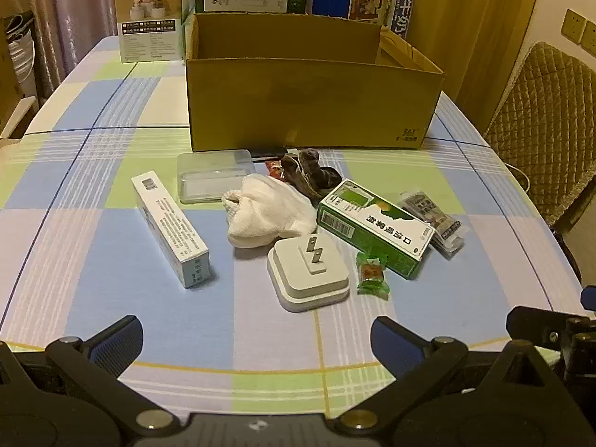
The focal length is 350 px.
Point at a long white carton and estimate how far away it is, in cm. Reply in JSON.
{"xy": [170, 229], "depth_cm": 29.7}
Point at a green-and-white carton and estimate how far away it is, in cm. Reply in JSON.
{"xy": [374, 227], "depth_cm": 32.4}
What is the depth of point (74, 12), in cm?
125.7
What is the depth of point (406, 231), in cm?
32.3
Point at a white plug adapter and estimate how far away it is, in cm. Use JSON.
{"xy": [308, 272], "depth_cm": 28.8}
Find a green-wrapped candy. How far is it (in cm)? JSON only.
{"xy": [370, 274], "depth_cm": 30.7}
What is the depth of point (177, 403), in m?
0.234
